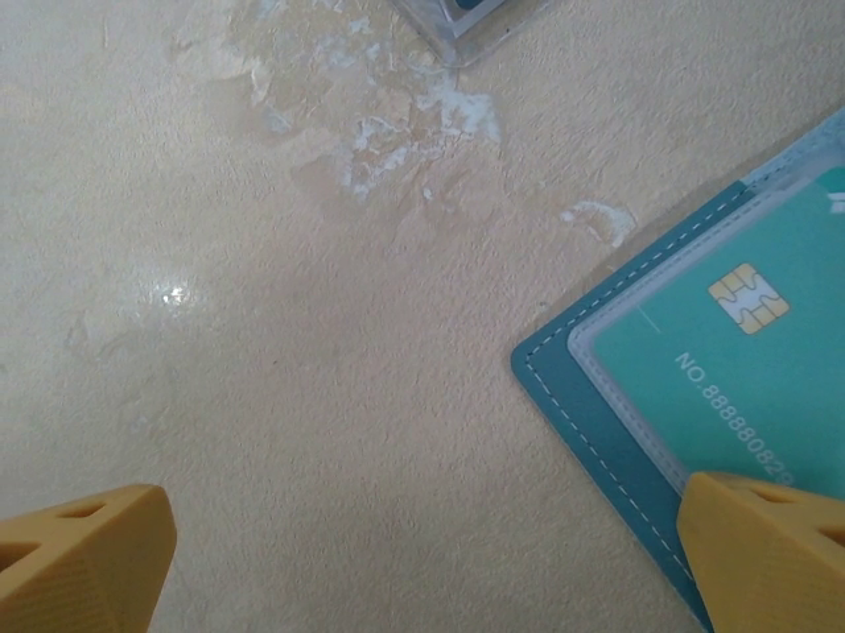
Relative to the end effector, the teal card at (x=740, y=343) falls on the right.
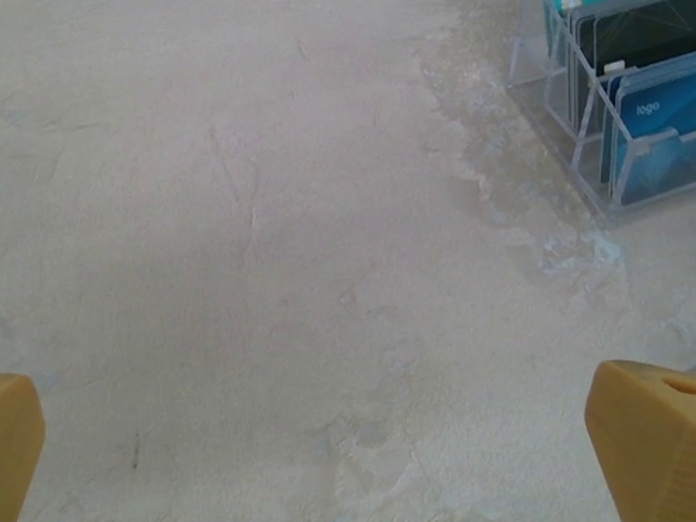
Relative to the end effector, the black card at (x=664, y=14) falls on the right.
